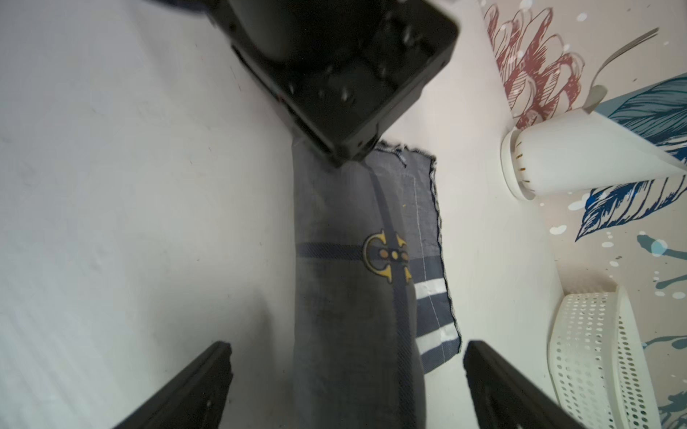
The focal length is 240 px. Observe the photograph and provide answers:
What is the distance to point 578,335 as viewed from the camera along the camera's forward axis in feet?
1.402

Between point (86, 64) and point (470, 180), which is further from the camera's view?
point (470, 180)

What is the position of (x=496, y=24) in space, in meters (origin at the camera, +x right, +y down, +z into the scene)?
(0.295, -0.341, 0.470)

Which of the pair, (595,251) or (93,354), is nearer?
(93,354)

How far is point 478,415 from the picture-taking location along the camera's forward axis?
86mm

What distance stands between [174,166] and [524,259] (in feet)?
1.697

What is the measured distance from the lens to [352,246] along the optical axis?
133 mm

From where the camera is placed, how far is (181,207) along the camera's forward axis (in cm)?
13.6

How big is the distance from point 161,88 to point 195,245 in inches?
3.29

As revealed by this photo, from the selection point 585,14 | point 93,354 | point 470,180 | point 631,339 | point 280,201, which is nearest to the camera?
point 93,354

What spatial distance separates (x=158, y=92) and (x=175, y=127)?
1.9cm

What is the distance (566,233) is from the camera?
0.496m

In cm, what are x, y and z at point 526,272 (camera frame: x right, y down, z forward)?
(32.5, 9.5, 43.3)

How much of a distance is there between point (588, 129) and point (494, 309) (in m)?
0.268

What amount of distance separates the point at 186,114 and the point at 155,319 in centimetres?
10.5

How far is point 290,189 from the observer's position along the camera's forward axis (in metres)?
0.175

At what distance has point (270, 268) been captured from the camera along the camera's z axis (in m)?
0.161

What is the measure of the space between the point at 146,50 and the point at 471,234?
0.356 m

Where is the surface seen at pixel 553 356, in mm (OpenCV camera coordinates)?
(373, 236, 434)

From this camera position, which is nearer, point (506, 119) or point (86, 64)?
point (86, 64)

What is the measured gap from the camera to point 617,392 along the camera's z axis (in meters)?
0.342

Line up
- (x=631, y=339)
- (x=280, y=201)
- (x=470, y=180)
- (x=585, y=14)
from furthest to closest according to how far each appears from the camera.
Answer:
(x=631, y=339), (x=585, y=14), (x=470, y=180), (x=280, y=201)

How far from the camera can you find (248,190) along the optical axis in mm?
158
